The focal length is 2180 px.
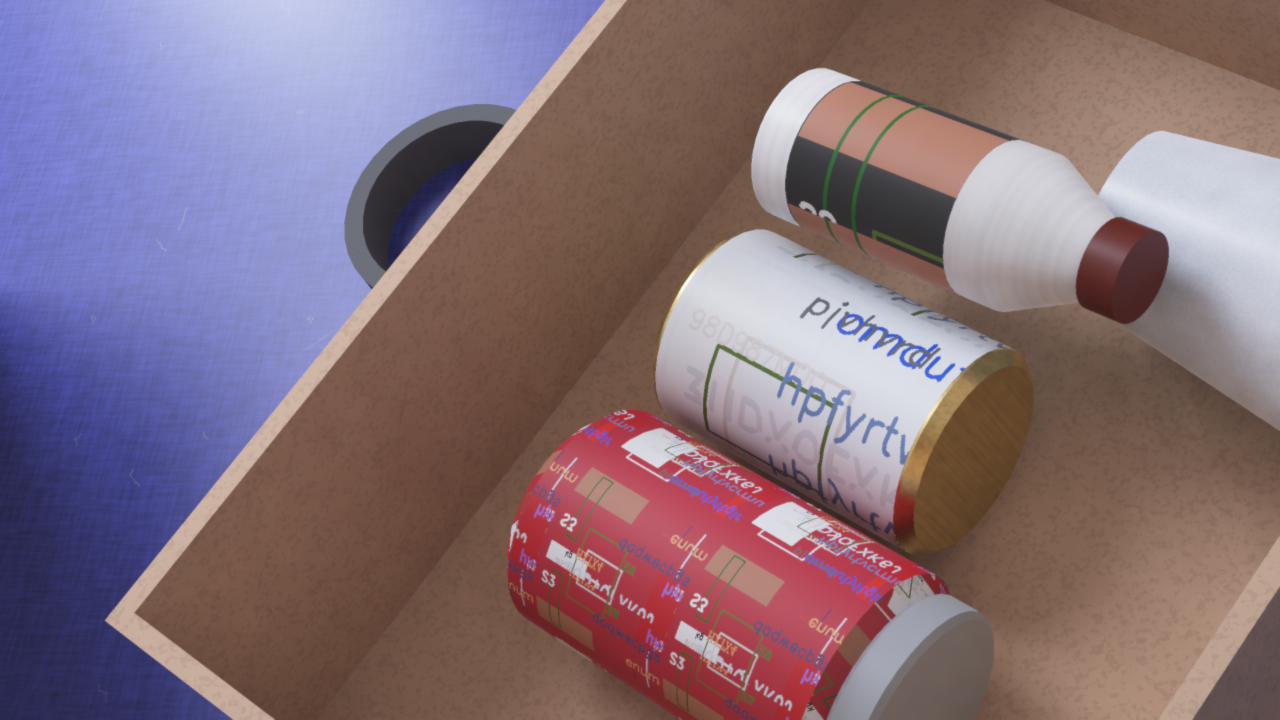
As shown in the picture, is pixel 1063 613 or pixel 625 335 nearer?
pixel 1063 613

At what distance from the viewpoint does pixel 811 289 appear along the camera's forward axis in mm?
715

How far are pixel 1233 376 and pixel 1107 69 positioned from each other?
176mm

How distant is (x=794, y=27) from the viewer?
2.710 feet

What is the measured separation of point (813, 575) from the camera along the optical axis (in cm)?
65.6

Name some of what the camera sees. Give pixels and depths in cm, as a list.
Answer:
- can [843,389]: 69.1 cm

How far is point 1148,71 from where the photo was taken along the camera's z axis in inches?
31.52

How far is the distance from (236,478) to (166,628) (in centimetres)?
5.3

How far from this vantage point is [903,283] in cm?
79.0

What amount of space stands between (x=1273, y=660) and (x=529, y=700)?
0.268m

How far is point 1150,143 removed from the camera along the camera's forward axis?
699mm

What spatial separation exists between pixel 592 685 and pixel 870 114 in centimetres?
21.7

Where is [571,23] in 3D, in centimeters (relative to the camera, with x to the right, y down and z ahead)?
(-2.8, -14.0, 90.8)

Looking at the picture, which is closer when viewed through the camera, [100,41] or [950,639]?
[950,639]

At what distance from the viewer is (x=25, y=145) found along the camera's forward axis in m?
0.978

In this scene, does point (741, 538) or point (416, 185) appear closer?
point (741, 538)

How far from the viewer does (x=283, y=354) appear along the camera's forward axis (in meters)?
0.870

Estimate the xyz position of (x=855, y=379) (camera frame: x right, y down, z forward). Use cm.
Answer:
(6.8, 0.6, 69.0)
